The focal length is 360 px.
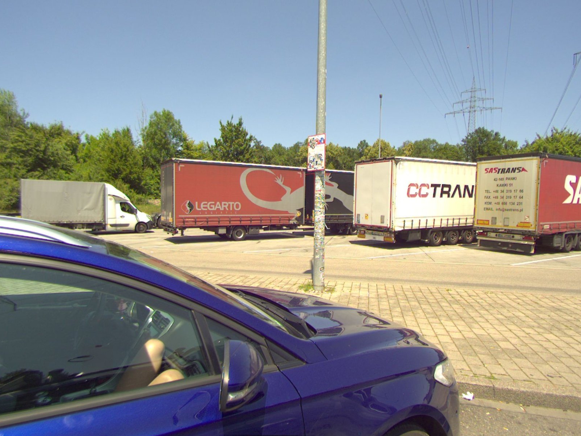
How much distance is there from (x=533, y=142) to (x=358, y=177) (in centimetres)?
3170

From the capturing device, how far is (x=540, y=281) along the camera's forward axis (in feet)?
28.3

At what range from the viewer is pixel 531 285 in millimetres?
8103

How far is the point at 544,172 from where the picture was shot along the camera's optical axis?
1514cm

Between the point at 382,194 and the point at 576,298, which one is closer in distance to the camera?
the point at 576,298

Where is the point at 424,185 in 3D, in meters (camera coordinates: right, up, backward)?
(6.28, 1.47, -17.25)

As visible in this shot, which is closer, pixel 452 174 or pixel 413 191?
pixel 413 191

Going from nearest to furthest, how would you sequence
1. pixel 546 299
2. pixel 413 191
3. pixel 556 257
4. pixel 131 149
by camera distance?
pixel 546 299, pixel 556 257, pixel 413 191, pixel 131 149

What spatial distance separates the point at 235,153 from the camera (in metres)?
43.6

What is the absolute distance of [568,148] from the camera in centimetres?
3810

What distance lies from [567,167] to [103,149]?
1469 inches

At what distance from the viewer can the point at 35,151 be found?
34261 mm

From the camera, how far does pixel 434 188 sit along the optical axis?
58.0 ft

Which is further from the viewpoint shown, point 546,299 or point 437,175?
point 437,175

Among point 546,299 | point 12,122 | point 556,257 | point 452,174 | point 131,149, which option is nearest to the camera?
point 546,299

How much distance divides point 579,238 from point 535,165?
5547mm

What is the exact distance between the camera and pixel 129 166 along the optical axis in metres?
36.0

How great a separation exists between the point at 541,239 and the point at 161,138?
35.9 meters

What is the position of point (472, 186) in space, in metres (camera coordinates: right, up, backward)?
(8.10, 1.36, -16.48)

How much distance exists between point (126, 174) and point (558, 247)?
1386 inches

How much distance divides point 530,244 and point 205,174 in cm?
1639

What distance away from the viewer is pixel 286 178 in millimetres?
20539

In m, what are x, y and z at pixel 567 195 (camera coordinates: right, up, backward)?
(12.11, 0.95, -16.34)
